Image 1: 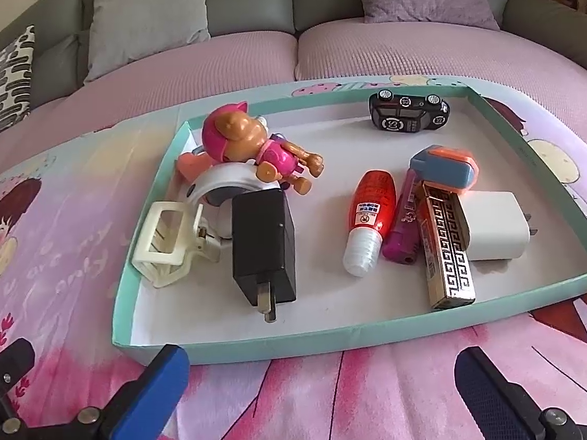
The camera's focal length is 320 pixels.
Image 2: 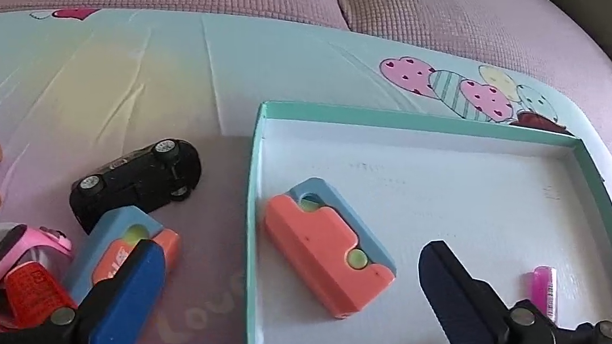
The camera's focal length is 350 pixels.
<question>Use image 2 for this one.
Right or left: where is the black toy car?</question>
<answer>left</answer>
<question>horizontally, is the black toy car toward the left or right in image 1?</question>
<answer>right</answer>
